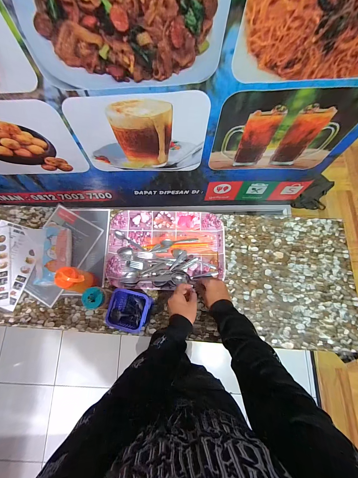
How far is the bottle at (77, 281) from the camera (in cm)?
64.5
